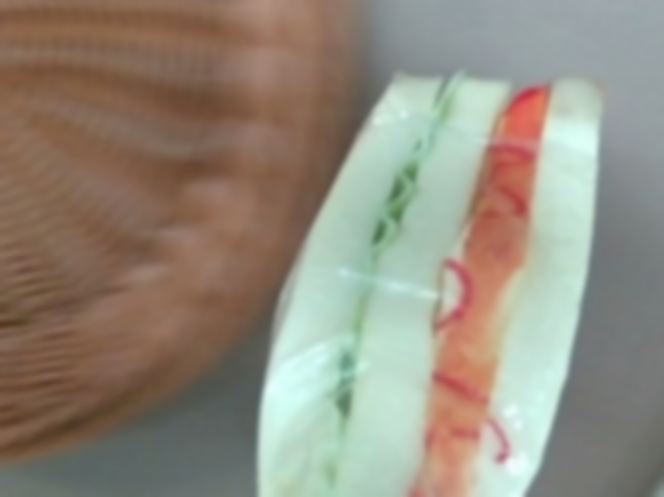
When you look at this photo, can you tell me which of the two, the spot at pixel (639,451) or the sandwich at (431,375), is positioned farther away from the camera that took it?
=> spot at pixel (639,451)
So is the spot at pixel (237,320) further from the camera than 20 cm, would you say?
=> Yes.
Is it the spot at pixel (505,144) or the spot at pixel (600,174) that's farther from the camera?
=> spot at pixel (600,174)
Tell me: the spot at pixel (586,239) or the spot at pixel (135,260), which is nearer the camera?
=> spot at pixel (586,239)
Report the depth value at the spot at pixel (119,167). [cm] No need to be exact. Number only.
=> 32
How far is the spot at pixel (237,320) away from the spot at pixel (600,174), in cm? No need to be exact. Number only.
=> 13
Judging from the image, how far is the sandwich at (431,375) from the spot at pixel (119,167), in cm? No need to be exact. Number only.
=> 21
